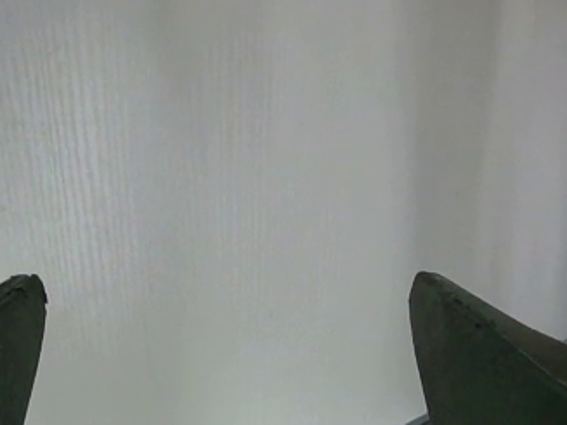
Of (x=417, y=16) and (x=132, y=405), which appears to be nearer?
(x=132, y=405)

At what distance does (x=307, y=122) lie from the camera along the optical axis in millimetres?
383

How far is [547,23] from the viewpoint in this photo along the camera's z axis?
518 millimetres

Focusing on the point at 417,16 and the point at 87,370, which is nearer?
the point at 87,370

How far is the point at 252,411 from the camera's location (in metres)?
0.41

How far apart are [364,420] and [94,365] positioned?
0.23m

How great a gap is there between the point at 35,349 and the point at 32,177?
0.16 m

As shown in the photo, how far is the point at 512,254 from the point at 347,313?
0.19 m

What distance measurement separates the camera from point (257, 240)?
0.38m

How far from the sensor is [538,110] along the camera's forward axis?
0.54 meters

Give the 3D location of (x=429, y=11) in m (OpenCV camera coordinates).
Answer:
(0.090, -0.125, 0.429)

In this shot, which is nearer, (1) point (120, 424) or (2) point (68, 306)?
(2) point (68, 306)

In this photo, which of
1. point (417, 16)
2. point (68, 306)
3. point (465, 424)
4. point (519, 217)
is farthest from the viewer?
point (519, 217)

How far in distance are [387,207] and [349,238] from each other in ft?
0.12

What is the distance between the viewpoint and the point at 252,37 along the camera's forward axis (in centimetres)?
34.4

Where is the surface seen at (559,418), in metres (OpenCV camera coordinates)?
(0.033, 0.025, 0.086)

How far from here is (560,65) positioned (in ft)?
1.79

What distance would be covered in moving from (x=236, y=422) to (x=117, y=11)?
0.800 feet

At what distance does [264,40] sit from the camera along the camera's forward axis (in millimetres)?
350

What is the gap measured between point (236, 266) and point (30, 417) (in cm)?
13.1

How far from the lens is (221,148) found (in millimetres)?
347

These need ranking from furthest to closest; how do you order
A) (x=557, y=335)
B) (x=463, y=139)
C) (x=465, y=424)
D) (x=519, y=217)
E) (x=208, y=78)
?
(x=557, y=335), (x=519, y=217), (x=463, y=139), (x=208, y=78), (x=465, y=424)

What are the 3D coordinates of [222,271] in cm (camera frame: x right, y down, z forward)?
(-3.3, 3.2, 36.8)
